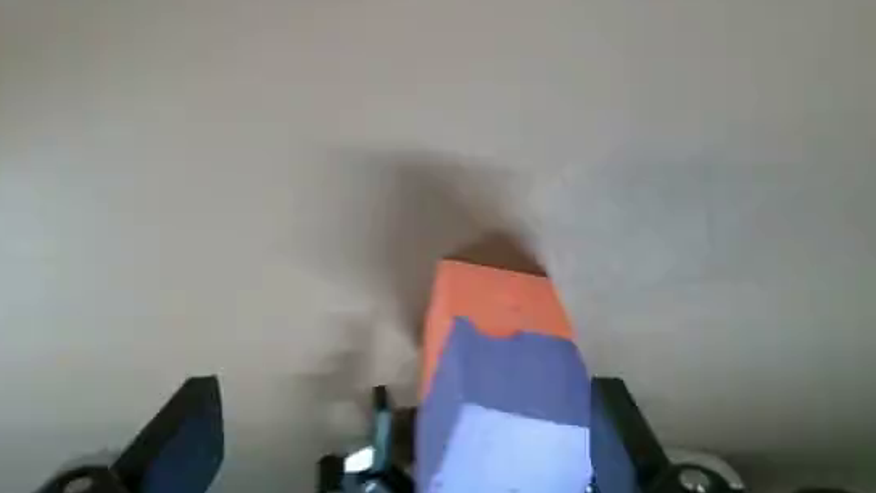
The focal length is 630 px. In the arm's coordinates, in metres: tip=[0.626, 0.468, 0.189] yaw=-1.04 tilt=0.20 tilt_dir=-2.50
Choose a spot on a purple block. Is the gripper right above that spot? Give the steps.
Purple block: pixel (508, 442)
Going straight down, the gripper lands at: (421, 160)
Gap right in the picture ~ 0.034 m
Gap up in the picture ~ -0.081 m
Picture right, in the arm's axes = (cos(yaw), sin(yaw)) = (cos(-1.04), sin(-1.04)) = (0.506, -0.862)
Picture up, in the arm's axes = (-sin(yaw), cos(yaw)) = (0.862, 0.506)
Move = gap right * picture right + gap up * picture up = 0.034 * (0.506, -0.862) + (-0.081) * (0.862, 0.506) = (-0.053, -0.070) m
New position = tip + move = (0.626, 0.468) + (-0.053, -0.070) = (0.573, 0.398) m
Length of the move = sqrt((-0.053)**2 + (-0.070)**2) = 0.088 m
Lined up (within 0.02 m)? 0.088 >= 0.02, so no
